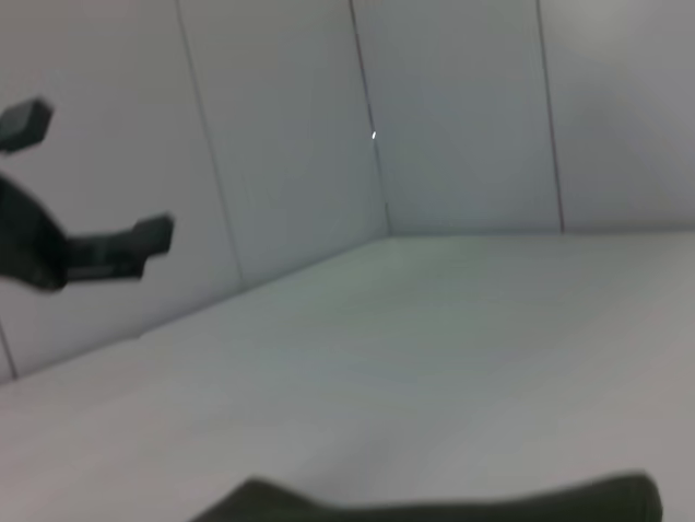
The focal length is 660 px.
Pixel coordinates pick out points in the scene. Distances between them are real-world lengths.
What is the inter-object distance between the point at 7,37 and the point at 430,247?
717mm

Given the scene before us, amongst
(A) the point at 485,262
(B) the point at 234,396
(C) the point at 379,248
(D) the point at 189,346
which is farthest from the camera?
(C) the point at 379,248

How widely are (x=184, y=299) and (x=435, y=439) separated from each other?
25.42 inches

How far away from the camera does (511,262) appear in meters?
0.972

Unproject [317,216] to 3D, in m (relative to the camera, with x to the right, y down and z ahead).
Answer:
(-0.056, -0.084, 1.239)

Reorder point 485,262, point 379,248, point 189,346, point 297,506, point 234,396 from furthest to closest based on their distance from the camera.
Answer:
point 379,248 > point 485,262 > point 189,346 > point 234,396 > point 297,506

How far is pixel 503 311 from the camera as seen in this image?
761 millimetres

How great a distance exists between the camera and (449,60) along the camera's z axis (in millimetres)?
1146

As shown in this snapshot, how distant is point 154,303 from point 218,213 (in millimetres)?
180

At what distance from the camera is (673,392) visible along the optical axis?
50.0 cm

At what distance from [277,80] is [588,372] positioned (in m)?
0.802

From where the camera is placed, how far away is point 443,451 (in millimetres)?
474

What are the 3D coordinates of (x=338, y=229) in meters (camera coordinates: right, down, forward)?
(-0.018, -0.061, 1.278)

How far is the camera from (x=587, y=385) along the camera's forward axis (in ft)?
1.761

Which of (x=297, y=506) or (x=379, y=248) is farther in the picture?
(x=379, y=248)

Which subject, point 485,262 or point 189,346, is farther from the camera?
point 485,262

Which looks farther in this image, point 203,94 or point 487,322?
point 203,94

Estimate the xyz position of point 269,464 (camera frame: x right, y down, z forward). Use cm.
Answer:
(-5.9, 15.4, 50.4)

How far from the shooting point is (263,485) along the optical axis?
471mm

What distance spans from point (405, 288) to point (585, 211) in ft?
1.074

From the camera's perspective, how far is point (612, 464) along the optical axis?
41.9 cm

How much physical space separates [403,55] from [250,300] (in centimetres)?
53.3

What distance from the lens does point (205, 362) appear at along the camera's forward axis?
78.2 cm
